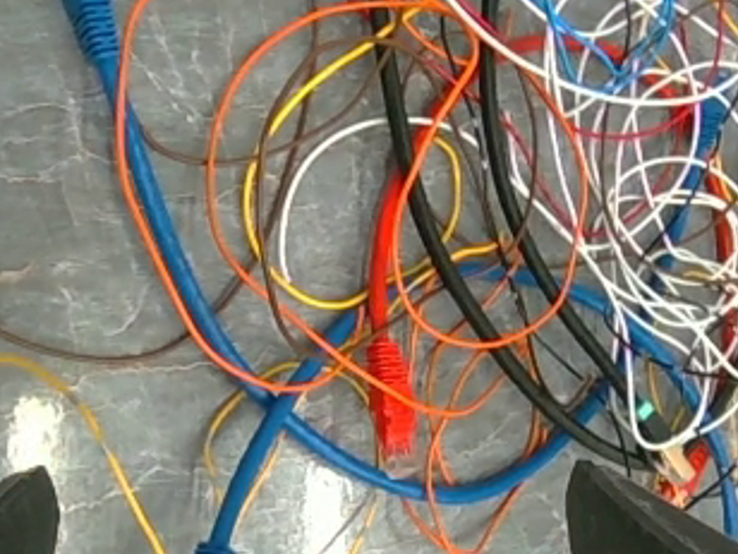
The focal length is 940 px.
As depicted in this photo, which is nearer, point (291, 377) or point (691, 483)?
point (291, 377)

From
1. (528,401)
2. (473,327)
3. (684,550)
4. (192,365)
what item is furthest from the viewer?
(528,401)

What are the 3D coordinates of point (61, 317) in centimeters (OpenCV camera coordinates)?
(-8.6, 1.1, 25.9)

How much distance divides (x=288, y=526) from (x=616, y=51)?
0.238 m

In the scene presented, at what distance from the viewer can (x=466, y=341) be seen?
0.323m

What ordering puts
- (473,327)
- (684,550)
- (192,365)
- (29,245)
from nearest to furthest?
(684,550)
(29,245)
(192,365)
(473,327)

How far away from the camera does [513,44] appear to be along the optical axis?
36.7 centimetres

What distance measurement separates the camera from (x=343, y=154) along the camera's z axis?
1.051 feet

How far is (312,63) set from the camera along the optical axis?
314mm

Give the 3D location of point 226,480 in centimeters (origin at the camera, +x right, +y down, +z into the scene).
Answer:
(-4.4, 6.3, 28.6)

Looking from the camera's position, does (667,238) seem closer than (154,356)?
No

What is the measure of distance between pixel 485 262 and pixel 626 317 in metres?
0.078

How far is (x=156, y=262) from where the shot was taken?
0.256 meters

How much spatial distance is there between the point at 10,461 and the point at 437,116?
0.596ft

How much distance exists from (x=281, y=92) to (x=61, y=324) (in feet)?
0.341

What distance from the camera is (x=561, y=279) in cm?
37.4

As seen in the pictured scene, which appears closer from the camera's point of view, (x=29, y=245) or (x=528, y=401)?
(x=29, y=245)

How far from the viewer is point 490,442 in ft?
1.164

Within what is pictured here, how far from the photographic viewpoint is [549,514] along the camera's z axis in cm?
37.3

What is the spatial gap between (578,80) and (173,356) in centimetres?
20.6

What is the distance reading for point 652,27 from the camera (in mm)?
419

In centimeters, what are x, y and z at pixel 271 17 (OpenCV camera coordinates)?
(-3.1, -8.2, 30.7)

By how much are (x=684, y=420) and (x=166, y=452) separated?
236 millimetres
